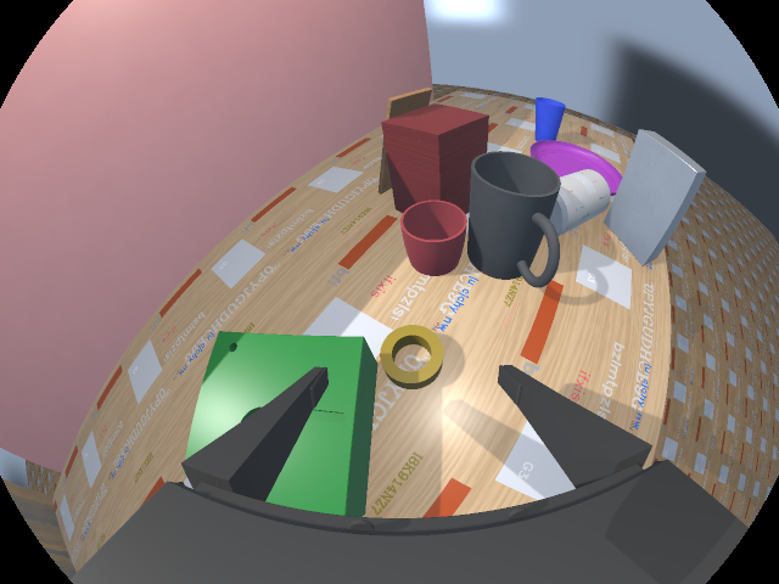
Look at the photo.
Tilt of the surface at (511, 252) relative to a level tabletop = 88 deg
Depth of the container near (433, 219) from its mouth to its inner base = 5 cm
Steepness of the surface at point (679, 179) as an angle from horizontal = 90 deg
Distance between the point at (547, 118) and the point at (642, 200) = 29 cm
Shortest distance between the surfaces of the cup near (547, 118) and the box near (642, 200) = 23 cm
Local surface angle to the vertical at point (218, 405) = 90 deg
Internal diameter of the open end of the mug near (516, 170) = 8 cm
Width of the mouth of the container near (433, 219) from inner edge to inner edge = 6 cm
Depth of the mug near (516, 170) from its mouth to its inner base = 10 cm
